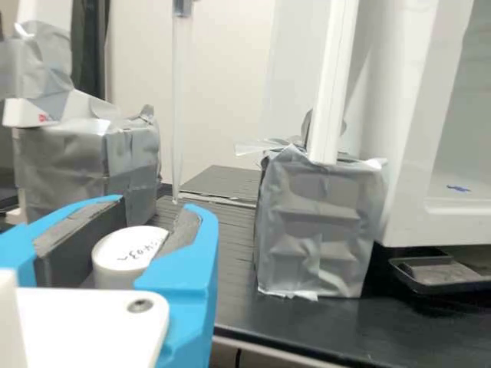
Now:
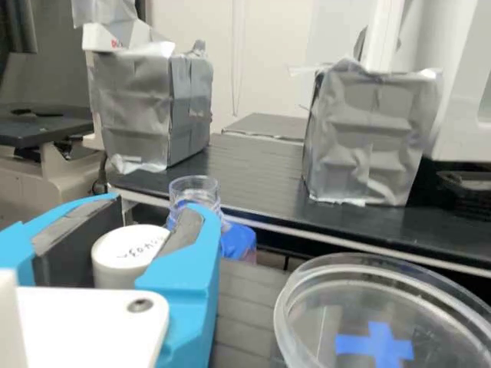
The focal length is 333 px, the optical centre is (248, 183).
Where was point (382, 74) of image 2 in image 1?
[327, 165]
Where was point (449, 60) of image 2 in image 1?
[394, 148]
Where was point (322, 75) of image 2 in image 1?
[268, 160]
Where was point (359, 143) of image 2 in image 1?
[308, 233]
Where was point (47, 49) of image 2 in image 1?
out of view
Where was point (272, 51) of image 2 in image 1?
[233, 101]
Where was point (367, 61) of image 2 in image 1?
[312, 152]
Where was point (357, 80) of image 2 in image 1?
[302, 170]
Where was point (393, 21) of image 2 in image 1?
[336, 112]
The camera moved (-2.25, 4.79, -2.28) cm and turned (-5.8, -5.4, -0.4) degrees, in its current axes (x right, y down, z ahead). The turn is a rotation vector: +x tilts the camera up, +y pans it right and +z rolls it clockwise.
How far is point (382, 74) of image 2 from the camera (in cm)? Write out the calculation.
Match in image 1: (327, 165)
Lens distortion: small
With the camera's turn undone = (327, 165) rotated by (5.8, 5.4, 0.4) degrees = (362, 131)
Shift in y = 131 − 74 = 57 px
Pixels from centre = 131 − 183 = -52 px
Depth = (focal length × move down − pixels from centre × move ahead) ÷ shift = (333 × 4.79 − (-52) × (-2.28)) ÷ 57 = (1595.07 − 118.56) ÷ 57 = 1476.51 ÷ 57 = 25.9 cm
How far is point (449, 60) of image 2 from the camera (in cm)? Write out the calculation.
Match in image 1: (394, 148)
Lens distortion: small
With the camera's turn undone = (394, 148) rotated by (5.8, 5.4, 0.4) degrees = (436, 112)
Shift in y = 112 − 60 = 52 px
Pixels from centre = 112 − 183 = -71 px
Depth = (focal length × move down − pixels from centre × move ahead) ÷ shift = (333 × 4.79 − (-71) × (-2.28)) ÷ 52 = (1595.07 − 161.88) ÷ 52 = 1433.19 ÷ 52 = 27.6 cm
